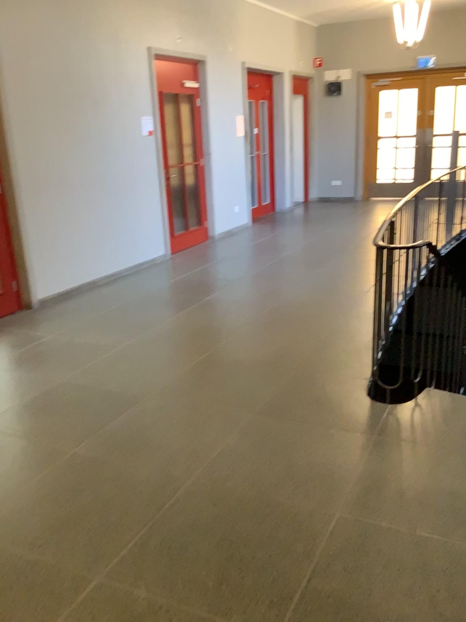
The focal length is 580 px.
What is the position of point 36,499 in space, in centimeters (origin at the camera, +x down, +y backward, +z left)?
(83, -259, 86)

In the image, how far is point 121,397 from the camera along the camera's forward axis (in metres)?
3.56

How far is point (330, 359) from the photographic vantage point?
3.99 metres

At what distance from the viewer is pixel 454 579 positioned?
2023 mm

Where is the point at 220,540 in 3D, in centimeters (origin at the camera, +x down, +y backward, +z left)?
(89, -228, 5)

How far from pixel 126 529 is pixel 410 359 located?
1.81 metres

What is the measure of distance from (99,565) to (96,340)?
2.55m

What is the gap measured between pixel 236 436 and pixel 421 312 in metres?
1.29

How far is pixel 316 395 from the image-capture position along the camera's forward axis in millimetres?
3462

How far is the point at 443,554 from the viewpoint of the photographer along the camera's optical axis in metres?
2.14

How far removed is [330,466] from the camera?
8.96ft

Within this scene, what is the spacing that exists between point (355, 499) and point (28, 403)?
204cm

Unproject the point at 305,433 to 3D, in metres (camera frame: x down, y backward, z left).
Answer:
(0.64, -3.03, -0.38)

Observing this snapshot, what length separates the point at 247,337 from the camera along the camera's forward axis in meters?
4.48

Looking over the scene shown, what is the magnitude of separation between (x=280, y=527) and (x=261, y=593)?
0.36m

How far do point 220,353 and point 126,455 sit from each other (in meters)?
1.39

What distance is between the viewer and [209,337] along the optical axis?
4520 mm

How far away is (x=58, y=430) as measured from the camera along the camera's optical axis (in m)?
3.19
